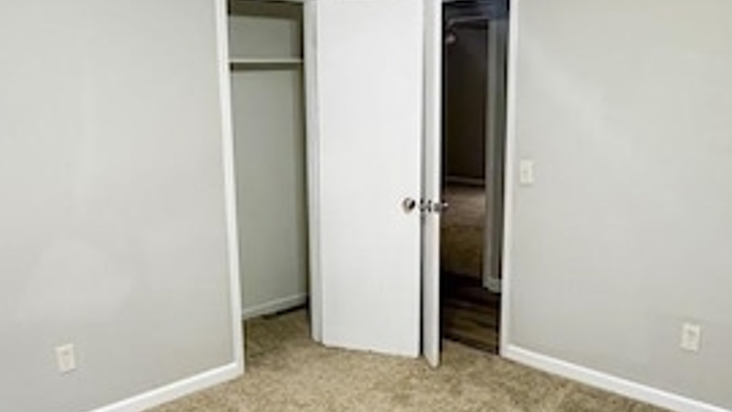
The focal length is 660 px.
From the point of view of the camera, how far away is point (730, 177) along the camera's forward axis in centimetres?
280

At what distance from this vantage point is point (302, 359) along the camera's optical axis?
3.67 m

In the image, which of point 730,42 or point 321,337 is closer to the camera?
point 730,42

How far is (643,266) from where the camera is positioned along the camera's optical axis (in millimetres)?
3096

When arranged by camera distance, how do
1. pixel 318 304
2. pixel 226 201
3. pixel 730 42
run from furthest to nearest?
pixel 318 304
pixel 226 201
pixel 730 42

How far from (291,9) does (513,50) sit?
1503 mm

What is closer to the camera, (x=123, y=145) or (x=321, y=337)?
(x=123, y=145)

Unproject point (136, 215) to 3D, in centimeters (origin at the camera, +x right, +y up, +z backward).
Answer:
(-105, -5, -297)

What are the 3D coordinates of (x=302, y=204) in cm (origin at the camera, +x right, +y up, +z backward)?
(-44, 0, -446)

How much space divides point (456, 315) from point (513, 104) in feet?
5.11

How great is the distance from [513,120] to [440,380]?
4.58 feet

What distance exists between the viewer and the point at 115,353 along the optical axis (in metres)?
2.97

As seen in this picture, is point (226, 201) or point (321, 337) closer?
point (226, 201)

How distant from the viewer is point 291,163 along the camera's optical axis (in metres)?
4.37

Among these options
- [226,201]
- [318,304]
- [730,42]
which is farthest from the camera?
[318,304]

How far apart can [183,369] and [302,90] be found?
1970 mm

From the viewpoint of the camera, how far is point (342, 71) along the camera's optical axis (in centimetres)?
356

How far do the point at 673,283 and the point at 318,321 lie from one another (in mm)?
1927

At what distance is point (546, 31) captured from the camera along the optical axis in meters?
3.28

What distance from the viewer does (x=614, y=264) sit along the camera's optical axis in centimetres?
319

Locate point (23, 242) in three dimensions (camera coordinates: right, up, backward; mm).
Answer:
(-1395, -154, -2633)

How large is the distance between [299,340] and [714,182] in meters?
2.35

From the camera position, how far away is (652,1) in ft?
9.62
